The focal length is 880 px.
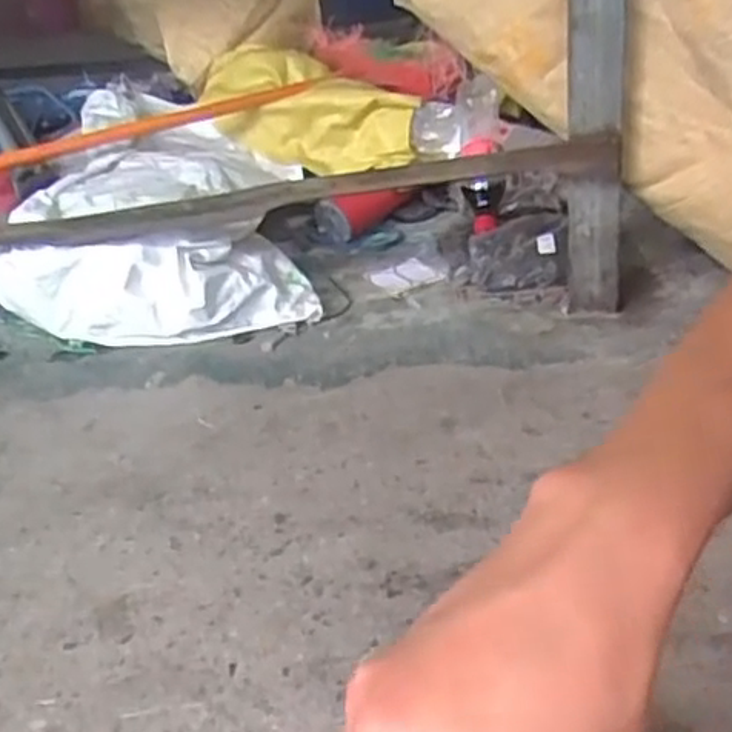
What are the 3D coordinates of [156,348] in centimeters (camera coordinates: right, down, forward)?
(-27.6, -2.3, 115.0)

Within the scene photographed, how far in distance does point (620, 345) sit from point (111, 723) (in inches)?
26.66

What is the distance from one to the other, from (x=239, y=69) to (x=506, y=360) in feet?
2.525

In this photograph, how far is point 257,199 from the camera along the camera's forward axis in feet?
3.399

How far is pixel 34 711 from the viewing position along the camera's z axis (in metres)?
0.649

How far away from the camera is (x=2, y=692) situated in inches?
26.37

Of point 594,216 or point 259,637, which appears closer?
point 259,637

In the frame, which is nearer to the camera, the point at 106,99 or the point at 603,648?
the point at 603,648

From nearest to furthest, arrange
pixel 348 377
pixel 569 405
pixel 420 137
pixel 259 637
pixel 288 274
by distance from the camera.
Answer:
pixel 259 637 < pixel 569 405 < pixel 348 377 < pixel 288 274 < pixel 420 137

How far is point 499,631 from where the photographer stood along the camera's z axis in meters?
0.244

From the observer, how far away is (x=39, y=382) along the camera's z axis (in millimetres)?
1117

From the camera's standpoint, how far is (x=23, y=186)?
1.324 meters

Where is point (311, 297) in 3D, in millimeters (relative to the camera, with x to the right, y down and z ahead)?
(-74, -91, 1183)

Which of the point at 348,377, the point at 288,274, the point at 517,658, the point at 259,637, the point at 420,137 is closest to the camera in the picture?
the point at 517,658

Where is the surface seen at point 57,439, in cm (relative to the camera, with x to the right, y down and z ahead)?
(-35.0, 8.3, 98.5)

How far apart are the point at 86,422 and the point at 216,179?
42.6 centimetres

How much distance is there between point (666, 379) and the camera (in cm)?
32.9

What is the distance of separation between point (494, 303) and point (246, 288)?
320 millimetres

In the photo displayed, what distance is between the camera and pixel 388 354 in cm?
106.2

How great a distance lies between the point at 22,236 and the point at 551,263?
683 mm

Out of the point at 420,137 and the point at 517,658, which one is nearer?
the point at 517,658

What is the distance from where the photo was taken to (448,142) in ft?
4.513

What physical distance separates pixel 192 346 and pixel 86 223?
0.203 meters
